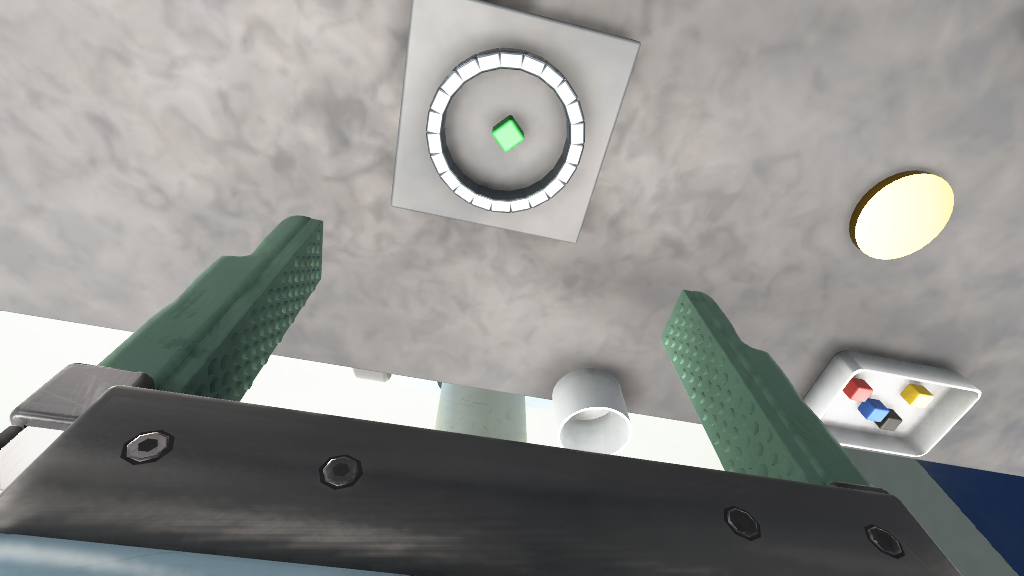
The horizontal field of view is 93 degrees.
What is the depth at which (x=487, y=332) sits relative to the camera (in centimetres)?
43.3

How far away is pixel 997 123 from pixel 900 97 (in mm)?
78

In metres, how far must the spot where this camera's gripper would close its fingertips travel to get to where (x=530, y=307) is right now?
0.27

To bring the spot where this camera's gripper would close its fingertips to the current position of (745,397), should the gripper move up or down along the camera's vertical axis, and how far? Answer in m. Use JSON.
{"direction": "down", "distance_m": 0.027}

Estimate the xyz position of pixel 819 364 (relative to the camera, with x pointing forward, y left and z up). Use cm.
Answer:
(45.5, -28.6, -7.1)

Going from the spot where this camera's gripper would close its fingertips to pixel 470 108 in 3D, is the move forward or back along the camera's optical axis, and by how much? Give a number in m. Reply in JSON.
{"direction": "forward", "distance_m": 0.164}

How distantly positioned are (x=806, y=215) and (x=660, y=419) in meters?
1.31

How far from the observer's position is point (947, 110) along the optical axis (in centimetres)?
34.0

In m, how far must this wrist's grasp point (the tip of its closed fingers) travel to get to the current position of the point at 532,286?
0.26

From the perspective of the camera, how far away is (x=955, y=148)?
35.3 cm

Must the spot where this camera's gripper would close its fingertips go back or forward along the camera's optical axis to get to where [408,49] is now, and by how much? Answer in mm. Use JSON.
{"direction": "forward", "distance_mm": 146}

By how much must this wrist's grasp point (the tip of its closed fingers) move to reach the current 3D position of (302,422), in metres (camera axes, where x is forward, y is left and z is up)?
(-0.092, 0.024, -0.018)

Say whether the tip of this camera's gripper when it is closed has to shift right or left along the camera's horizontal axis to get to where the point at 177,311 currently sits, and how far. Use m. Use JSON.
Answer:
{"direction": "left", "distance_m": 0.061}

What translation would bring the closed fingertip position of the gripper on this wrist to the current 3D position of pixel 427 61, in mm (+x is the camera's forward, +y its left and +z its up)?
(150, 50, 139)

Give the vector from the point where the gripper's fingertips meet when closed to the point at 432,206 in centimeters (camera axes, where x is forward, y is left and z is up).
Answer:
(19.8, 5.5, 5.7)

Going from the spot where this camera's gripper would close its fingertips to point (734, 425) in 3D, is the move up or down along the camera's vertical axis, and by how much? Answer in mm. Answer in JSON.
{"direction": "down", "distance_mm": 34}

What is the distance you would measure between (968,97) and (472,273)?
371mm

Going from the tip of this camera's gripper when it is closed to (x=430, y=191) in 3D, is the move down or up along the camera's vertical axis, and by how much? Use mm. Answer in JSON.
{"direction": "up", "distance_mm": 67}

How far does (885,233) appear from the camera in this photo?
0.38 metres

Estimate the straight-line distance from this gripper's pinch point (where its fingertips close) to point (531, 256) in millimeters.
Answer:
244
